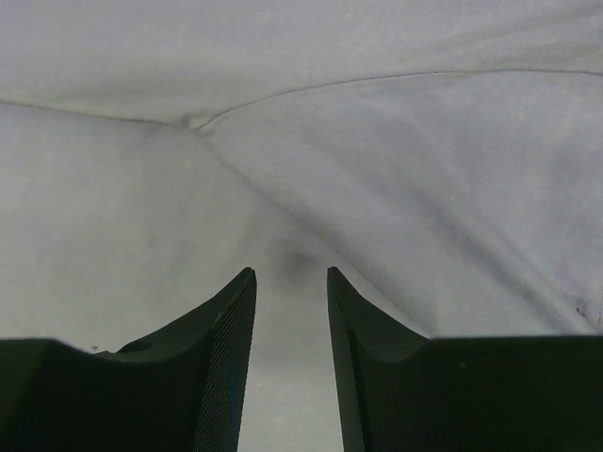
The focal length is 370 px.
Query: From where this photo was taken, how far away is the point at (161, 123), in m?
Result: about 0.159 m
Query: camera to the point at (544, 36) distance pls
Use m.
Result: about 0.153 m
Query: Which object, the point at (96, 263) or the point at (200, 40), has more distance to the camera?
Result: the point at (96, 263)
Query: Looking at this photo, what's the depth of the point at (293, 268), in m?
Result: about 0.177 m
Query: What is the direct line distance between the point at (544, 36) and the point at (261, 285), in m?
Result: about 0.163 m
